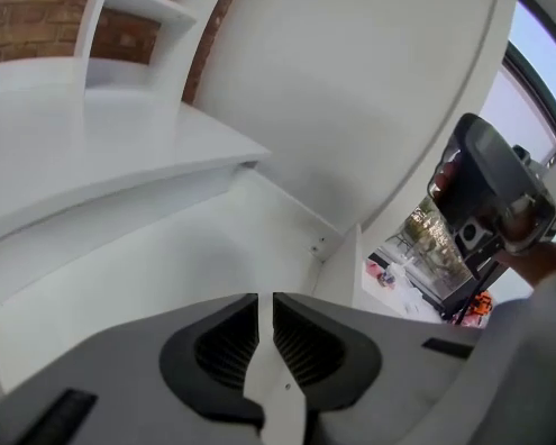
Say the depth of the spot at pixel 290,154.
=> 65.6 cm
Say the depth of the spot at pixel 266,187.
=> 33.7 cm
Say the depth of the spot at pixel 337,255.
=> 30.4 cm
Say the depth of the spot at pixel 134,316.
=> 13.9 cm
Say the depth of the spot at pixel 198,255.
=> 23.5 cm
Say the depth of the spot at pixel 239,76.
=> 59.8 cm
